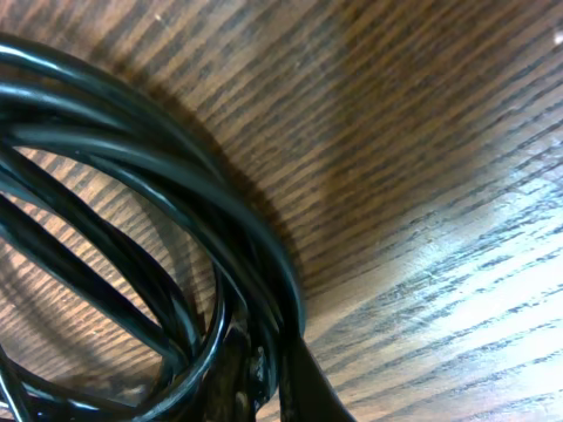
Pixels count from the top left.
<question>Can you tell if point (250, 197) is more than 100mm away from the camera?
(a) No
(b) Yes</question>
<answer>a</answer>
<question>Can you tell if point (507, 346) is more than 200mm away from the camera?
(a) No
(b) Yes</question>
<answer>a</answer>
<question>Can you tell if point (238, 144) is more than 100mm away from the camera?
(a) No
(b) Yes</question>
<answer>a</answer>
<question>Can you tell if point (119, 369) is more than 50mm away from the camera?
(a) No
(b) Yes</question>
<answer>b</answer>
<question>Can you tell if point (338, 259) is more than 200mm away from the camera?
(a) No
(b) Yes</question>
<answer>a</answer>
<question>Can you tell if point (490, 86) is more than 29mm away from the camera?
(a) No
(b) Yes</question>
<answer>b</answer>
